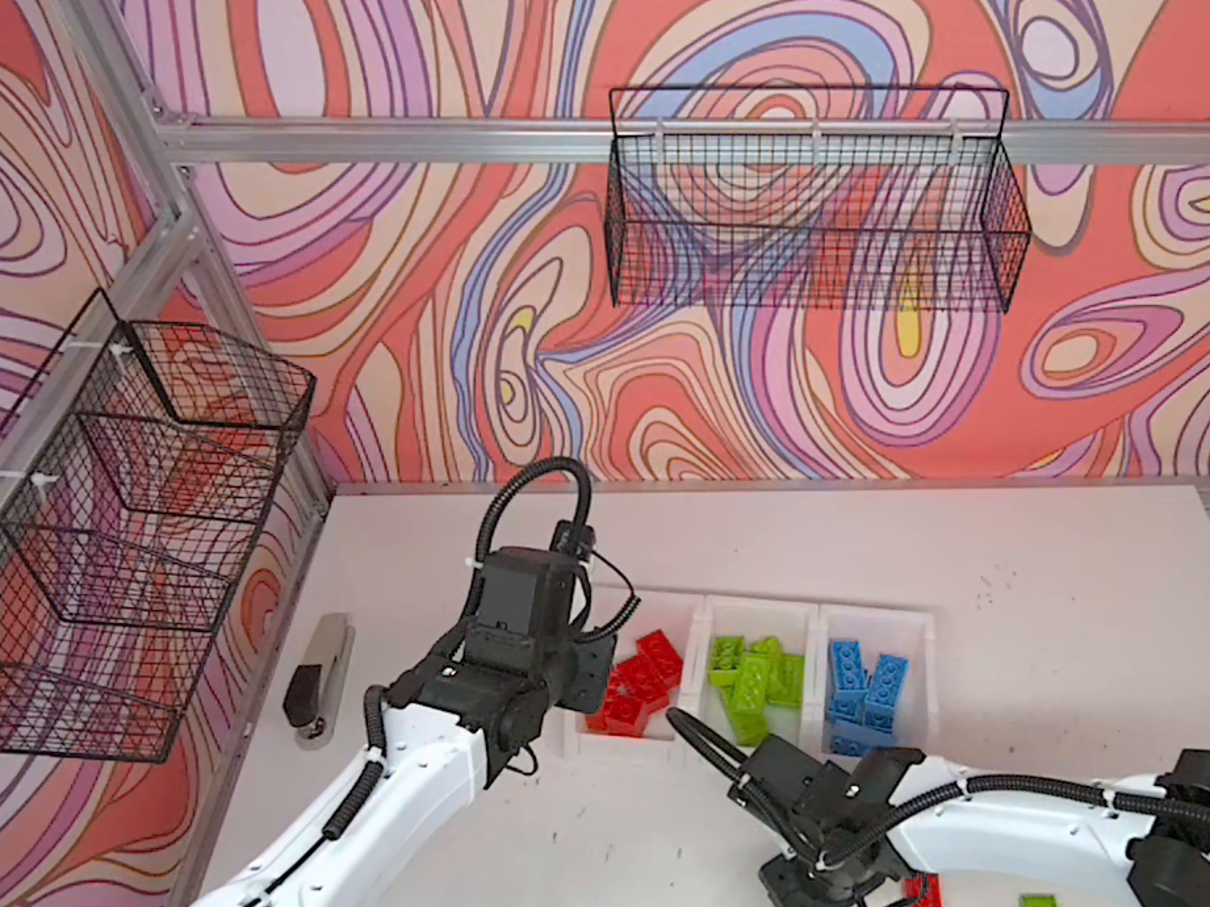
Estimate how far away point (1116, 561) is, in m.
1.180
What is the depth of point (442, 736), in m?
0.562
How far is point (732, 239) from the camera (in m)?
1.052
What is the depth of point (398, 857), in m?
0.524
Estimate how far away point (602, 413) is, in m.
1.207
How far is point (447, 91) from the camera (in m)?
0.914
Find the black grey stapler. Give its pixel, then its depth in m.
(317, 681), 0.997 m
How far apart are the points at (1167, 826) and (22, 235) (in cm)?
93.1
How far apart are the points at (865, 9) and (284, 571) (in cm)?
90.9
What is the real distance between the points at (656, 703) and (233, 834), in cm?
43.2
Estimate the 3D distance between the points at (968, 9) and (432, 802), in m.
0.815
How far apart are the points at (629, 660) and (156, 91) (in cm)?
69.9
